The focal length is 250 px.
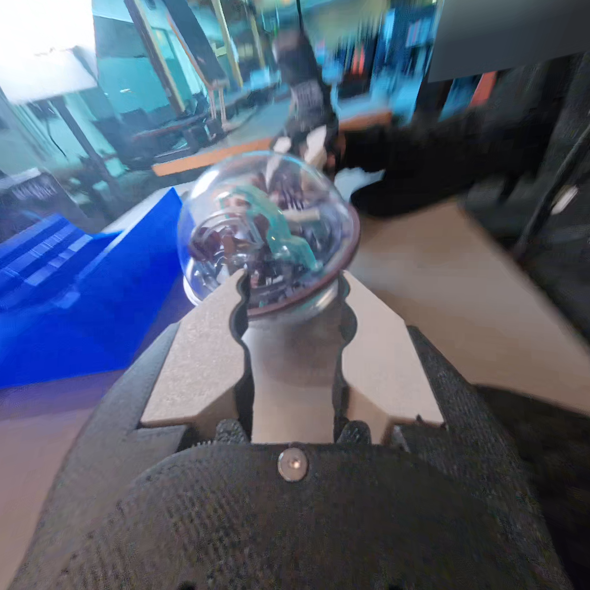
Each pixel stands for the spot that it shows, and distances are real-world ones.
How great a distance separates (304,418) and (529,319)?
209 mm

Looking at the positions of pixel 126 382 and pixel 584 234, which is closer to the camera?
pixel 126 382

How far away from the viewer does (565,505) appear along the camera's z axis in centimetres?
11.9

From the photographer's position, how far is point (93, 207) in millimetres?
2080

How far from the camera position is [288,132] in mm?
353

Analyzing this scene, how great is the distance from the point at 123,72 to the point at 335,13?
3916 millimetres

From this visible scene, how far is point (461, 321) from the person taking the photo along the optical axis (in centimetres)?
22.5

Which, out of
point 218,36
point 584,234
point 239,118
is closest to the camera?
point 584,234

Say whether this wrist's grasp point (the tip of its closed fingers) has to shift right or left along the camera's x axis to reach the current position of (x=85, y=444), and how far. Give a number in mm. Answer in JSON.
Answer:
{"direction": "left", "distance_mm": 48}

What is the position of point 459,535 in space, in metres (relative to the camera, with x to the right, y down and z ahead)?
(0.028, 0.040, 0.041)

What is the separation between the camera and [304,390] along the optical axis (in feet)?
0.68

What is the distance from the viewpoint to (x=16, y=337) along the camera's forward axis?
0.21 meters

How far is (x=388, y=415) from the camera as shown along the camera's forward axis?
0.207 ft

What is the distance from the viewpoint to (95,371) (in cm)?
26.7

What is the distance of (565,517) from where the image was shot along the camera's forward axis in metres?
0.12

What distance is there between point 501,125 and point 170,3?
121.4cm

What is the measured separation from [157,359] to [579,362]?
0.27 m

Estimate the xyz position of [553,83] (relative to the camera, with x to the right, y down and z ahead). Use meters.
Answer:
(0.306, -0.249, 0.292)

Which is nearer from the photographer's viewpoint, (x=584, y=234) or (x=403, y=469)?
(x=403, y=469)

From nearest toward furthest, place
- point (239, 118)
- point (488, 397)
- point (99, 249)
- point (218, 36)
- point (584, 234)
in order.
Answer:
point (488, 397)
point (584, 234)
point (99, 249)
point (239, 118)
point (218, 36)

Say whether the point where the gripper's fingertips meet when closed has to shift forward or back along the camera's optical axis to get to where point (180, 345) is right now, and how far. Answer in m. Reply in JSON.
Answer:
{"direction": "back", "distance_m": 0.070}

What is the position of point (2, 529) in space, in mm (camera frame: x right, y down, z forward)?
(-206, 165, 175)

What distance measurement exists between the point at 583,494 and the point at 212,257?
23.6 centimetres

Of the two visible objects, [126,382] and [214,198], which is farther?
[214,198]

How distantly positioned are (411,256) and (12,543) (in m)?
0.42

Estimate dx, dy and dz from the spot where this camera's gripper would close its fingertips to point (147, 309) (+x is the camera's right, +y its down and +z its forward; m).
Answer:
(-0.184, 0.032, 0.155)

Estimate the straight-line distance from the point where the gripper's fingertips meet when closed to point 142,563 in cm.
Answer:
12.9
